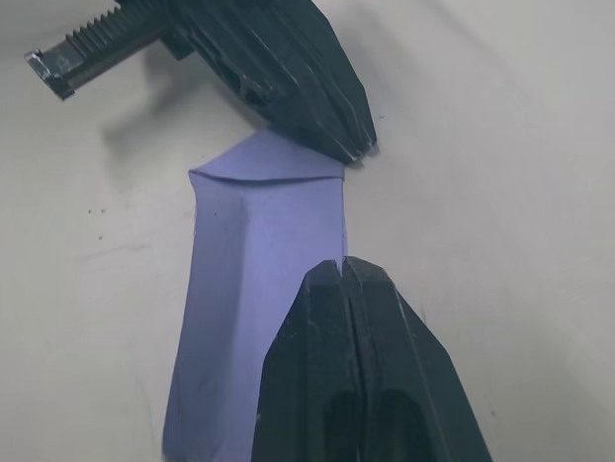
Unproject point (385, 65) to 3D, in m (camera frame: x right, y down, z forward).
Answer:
(0.030, -0.064, 0.149)

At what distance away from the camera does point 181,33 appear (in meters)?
0.12

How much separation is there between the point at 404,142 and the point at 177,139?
0.262 feet

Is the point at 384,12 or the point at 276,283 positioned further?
the point at 384,12

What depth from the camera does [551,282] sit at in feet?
0.35

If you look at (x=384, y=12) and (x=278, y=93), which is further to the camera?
(x=384, y=12)

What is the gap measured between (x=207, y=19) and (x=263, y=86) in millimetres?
26

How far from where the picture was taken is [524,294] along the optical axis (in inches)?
4.14

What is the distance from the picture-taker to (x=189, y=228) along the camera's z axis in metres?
0.12

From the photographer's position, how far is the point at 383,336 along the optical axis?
6.6 centimetres

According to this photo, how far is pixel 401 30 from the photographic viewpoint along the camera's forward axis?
0.16 meters

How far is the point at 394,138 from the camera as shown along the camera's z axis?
132 millimetres

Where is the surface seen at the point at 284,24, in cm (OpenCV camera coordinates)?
(-0.7, -6.2, 11.5)

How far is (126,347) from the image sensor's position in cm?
10.2

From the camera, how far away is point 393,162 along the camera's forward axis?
128 mm

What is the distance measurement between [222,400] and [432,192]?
85 mm

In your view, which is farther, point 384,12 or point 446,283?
point 384,12

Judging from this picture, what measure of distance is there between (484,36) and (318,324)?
0.15 meters

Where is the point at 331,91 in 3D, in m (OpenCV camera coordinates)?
(0.007, -0.043, 0.119)

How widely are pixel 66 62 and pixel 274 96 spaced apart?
61mm
